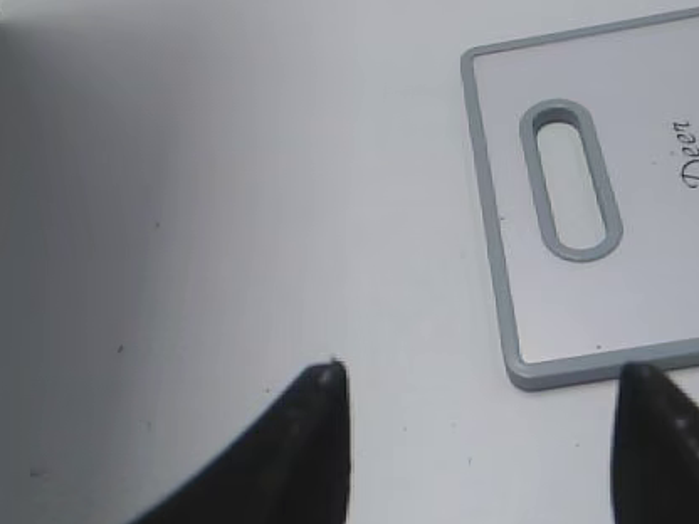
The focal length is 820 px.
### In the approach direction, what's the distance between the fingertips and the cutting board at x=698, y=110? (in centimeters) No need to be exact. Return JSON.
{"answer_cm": 33}

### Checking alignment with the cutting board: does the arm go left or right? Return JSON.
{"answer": "right"}

